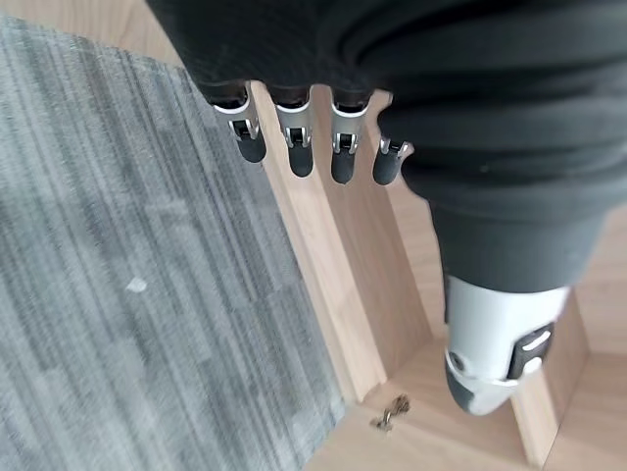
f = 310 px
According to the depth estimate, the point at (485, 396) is 8.8 cm from the camera.
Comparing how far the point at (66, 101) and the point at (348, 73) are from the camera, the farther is the point at (66, 101).
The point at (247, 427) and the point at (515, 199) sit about 71.9 cm from each other.
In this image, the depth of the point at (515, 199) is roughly 5.7 cm.
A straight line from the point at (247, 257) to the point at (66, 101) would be 42.0 cm long.
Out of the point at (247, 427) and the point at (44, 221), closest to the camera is the point at (44, 221).
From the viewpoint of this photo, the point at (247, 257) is 69.4 cm away.
